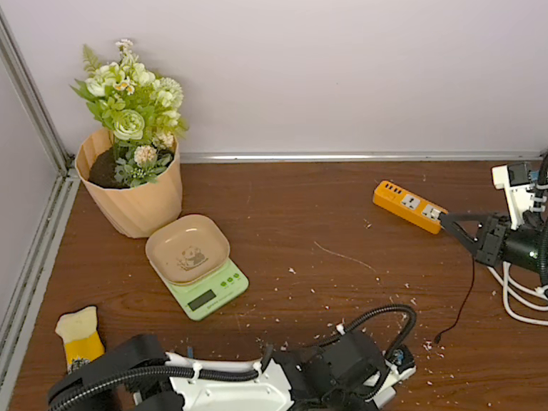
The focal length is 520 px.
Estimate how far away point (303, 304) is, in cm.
99.5
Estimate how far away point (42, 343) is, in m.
0.95
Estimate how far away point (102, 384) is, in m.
0.43
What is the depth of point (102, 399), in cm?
48.2
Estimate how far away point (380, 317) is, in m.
0.67
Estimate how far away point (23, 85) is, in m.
1.07
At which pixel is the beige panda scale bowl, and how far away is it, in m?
(188, 247), 1.028 m
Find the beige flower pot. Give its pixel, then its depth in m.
(155, 208), 0.992 m
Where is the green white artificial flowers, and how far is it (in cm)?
(141, 110), 94.0 cm
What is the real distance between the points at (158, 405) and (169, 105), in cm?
61.5
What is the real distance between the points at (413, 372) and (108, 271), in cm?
62.9
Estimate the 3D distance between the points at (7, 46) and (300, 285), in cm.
73.5
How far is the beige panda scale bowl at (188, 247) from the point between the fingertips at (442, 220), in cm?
49.4
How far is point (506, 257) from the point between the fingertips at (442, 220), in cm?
11.1
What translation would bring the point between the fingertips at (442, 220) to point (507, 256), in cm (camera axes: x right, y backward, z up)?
6.8, 7.4, -4.8
